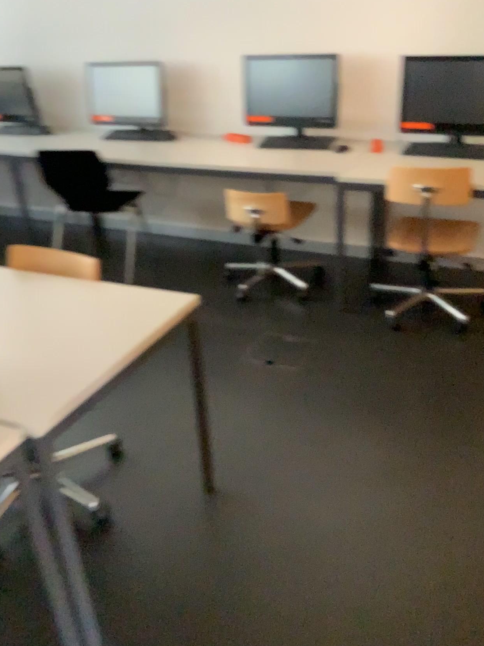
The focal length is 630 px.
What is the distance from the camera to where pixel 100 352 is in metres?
1.61

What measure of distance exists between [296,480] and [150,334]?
2.74 ft

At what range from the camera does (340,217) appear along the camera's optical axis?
3952 millimetres

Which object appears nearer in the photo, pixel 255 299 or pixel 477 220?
pixel 477 220

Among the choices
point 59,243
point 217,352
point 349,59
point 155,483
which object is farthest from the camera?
point 59,243

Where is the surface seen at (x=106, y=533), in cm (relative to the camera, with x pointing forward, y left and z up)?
(205, 43, -67)

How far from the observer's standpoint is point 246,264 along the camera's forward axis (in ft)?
13.0

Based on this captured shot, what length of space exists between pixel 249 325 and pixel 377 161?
1048 millimetres

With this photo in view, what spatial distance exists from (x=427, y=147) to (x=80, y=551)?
2543 millimetres

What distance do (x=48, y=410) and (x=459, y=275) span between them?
9.39ft

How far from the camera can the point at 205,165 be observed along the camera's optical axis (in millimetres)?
3411

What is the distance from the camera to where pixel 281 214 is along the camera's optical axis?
344 cm

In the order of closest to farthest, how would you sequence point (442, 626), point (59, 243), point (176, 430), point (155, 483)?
point (442, 626)
point (155, 483)
point (176, 430)
point (59, 243)

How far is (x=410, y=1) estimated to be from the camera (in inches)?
130

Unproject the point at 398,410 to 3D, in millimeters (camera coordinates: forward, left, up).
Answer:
(2557, -635, -354)

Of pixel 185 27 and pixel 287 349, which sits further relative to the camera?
pixel 185 27

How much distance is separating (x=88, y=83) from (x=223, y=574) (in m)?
3.43

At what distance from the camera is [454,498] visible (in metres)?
2.09

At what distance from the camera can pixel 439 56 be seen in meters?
3.25

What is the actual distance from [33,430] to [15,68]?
387 cm

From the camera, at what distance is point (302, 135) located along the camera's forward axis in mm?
3737

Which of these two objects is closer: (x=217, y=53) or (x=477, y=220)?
(x=477, y=220)

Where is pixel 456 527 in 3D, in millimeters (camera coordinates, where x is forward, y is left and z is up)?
(1980, -673, -639)
